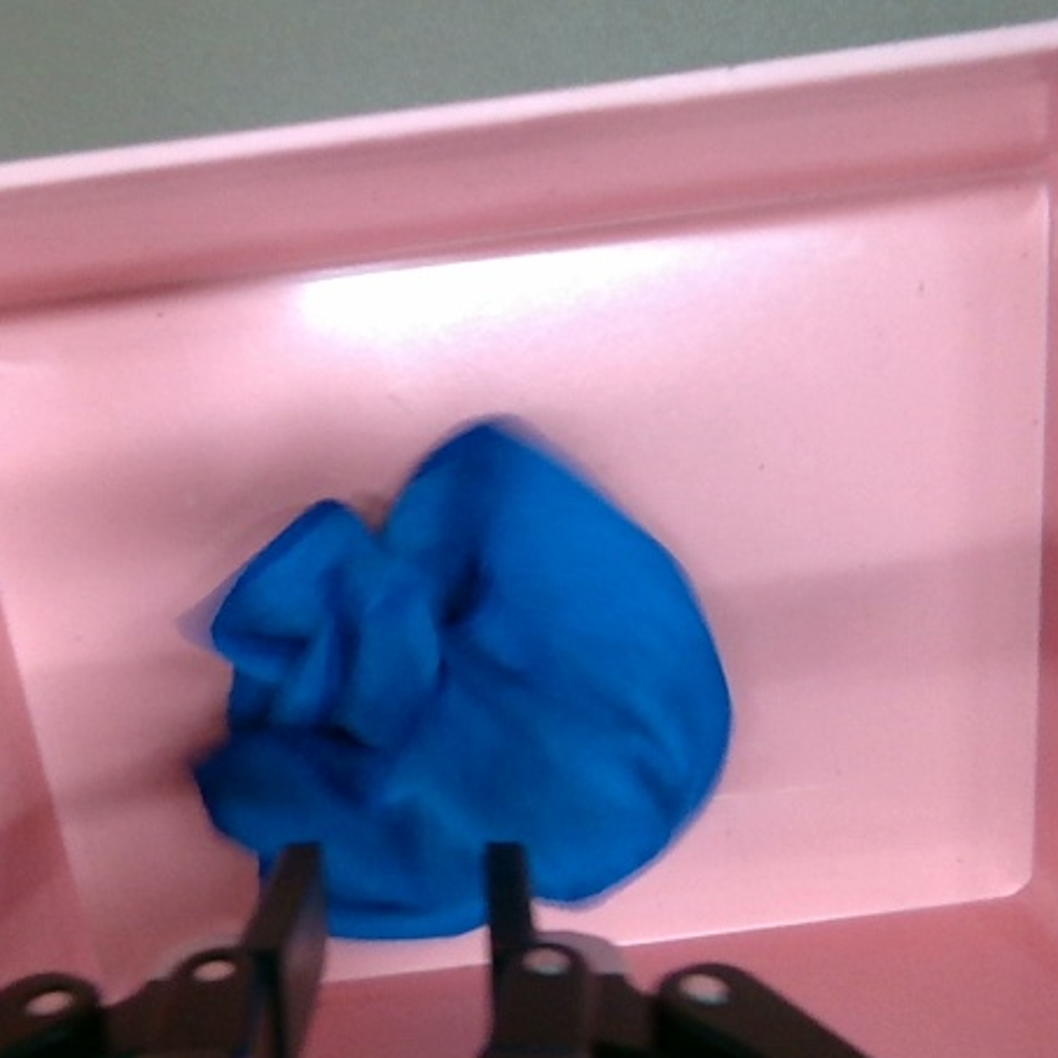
20 cm: is the cloth wider than that?
A. No
B. Yes
-> A
distance the cloth at (489, 666) and the pink opaque bin at (858, 314)
A. 13.7 cm
B. 27.2 cm
C. 6.9 cm
D. 54.1 cm
-> A
